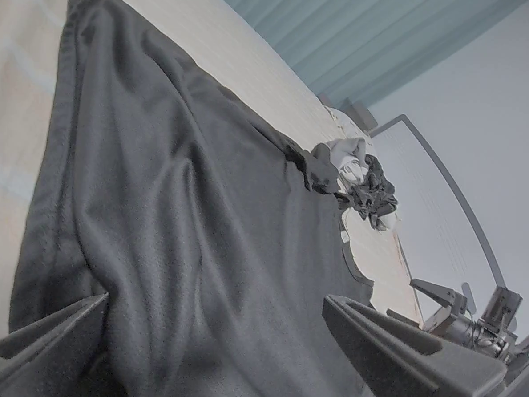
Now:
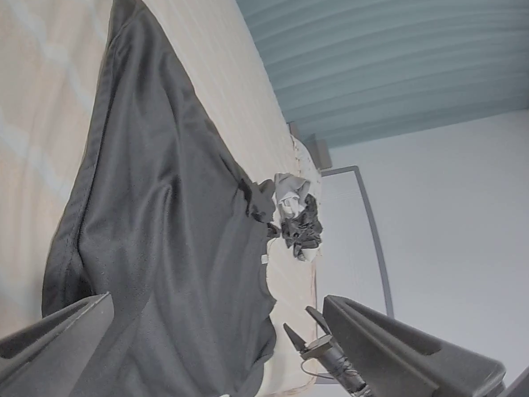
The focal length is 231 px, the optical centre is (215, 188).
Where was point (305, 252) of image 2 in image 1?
[383, 219]
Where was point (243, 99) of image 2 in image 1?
[258, 73]
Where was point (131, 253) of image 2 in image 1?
[145, 261]
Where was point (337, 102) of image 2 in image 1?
[356, 56]
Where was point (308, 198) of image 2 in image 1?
[368, 158]
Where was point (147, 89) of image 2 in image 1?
[126, 59]
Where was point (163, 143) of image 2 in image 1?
[164, 112]
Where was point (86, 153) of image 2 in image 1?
[50, 135]
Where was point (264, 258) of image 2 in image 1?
[343, 236]
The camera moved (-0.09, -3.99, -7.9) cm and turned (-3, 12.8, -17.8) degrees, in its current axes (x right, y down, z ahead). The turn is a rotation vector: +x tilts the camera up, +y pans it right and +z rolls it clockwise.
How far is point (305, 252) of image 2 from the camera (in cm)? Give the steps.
In image 1: (383, 219)
Lens distortion: too large to triangulate
Depth ≈ 95.2 cm
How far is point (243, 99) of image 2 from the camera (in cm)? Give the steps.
In image 1: (258, 73)
Lens distortion: too large to triangulate
Depth ≈ 62.3 cm
